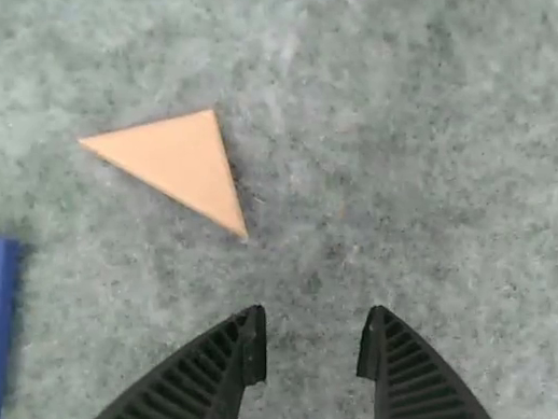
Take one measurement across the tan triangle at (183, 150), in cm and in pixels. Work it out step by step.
Physical size: about 2.4 cm
Edges: (161, 191), (207, 109)
Size in pixels = sqrt((207 - 161)^2 + (191 - 109)^2) = 94 px
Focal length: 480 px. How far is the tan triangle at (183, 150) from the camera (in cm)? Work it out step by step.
Depth = focal length * physical size / size in pixels = 480 * 2.4 / 94 = 12.3 cm
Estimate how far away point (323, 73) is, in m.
0.135
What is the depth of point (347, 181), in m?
0.136
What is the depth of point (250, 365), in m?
0.114
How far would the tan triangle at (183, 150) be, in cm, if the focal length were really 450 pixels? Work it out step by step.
Depth = focal length * physical size / size in pixels = 450 * 2.4 / 94 = 11.5 cm
